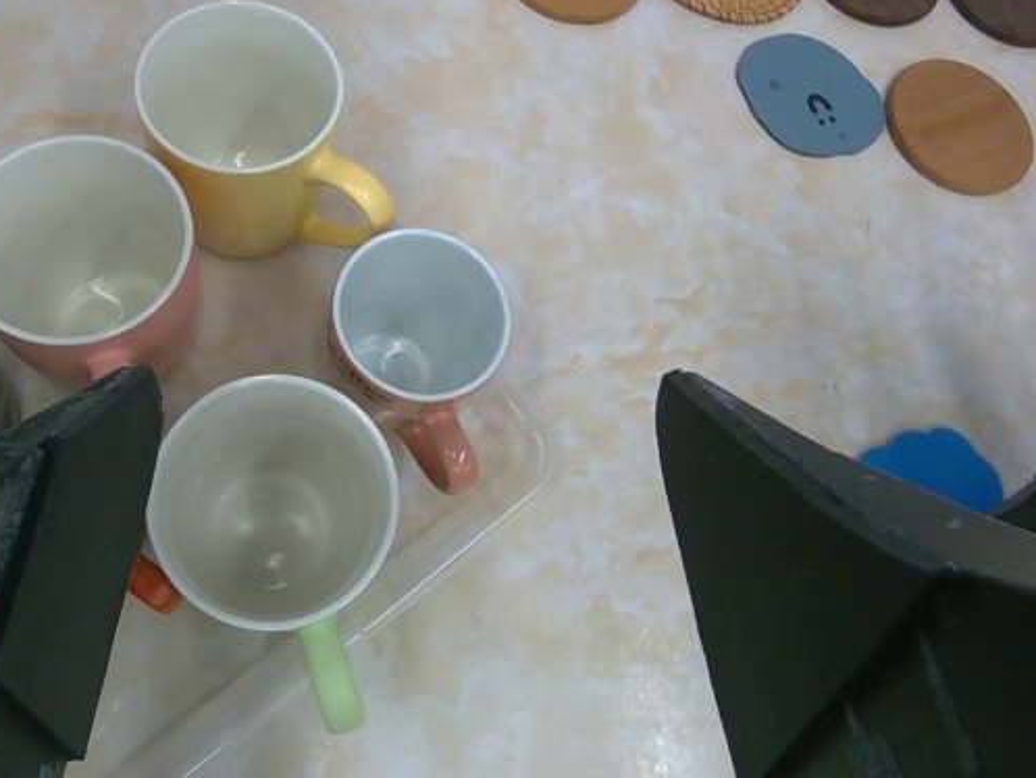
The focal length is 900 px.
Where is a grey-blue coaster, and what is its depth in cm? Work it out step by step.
Location: (812, 96)
Edge pixels: (755, 44), (860, 148)
Apparent size = √((860 − 755)² + (148 − 44)²) = 148 px
Physical size ≈ 8.5 cm
Distance = focal length × physical size ÷ apparent size = 900 × 8.5 ÷ 148 = 51.7 cm
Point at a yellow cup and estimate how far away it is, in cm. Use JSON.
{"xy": [236, 69], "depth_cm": 38.9}
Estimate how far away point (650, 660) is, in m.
0.385
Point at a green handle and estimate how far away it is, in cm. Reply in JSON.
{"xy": [323, 643], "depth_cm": 28.6}
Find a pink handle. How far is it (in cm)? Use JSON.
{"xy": [433, 435], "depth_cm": 34.2}
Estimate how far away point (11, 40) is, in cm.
46.1
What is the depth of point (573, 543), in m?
0.400
